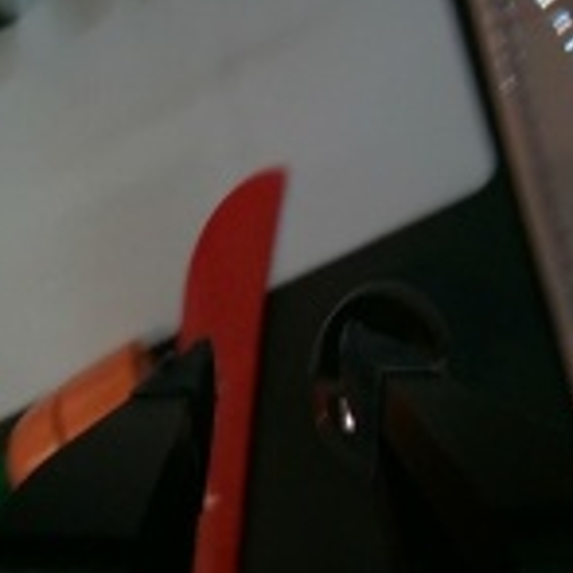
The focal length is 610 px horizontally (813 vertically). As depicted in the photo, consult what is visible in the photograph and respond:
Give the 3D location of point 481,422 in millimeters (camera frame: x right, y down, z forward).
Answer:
(30, 16, 96)

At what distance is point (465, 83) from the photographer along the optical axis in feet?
0.86

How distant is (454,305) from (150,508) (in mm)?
208

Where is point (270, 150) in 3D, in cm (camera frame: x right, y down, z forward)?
(-0.7, -4.6, 27.8)

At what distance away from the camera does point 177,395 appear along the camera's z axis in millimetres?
110

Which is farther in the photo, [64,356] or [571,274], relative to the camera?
[64,356]

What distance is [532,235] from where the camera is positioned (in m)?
0.26

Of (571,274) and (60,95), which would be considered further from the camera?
(60,95)

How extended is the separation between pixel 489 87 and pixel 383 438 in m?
0.18

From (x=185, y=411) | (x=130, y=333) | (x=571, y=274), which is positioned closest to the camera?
(x=185, y=411)

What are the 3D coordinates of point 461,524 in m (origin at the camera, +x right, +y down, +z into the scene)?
(0.024, 0.025, 0.086)

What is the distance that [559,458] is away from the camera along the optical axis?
0.09 metres

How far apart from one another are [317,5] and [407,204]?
0.08 meters

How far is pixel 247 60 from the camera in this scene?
0.913 ft

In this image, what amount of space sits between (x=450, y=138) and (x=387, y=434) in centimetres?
17.1

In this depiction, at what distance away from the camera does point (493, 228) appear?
262 mm

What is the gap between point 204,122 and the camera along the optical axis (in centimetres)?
28.3

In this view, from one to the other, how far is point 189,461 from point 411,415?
0.04 m

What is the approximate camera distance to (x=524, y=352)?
10.31 inches

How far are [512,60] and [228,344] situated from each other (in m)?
0.15

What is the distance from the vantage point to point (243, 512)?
0.29 metres

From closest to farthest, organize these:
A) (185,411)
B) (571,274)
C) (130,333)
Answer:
(185,411) < (571,274) < (130,333)

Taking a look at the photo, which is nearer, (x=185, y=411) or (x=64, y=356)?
(x=185, y=411)
